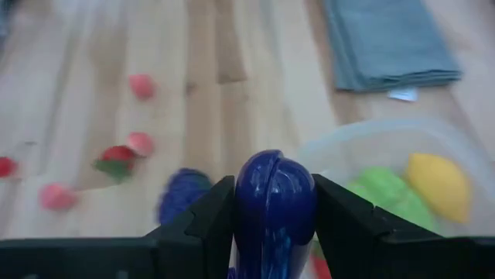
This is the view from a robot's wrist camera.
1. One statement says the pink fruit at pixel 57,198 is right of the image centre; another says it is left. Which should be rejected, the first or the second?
The first.
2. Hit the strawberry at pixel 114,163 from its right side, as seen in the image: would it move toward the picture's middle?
No.
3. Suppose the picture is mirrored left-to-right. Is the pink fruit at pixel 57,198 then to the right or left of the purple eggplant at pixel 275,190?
Right.
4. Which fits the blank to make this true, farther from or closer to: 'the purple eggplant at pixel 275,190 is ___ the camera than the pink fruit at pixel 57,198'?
Closer to.
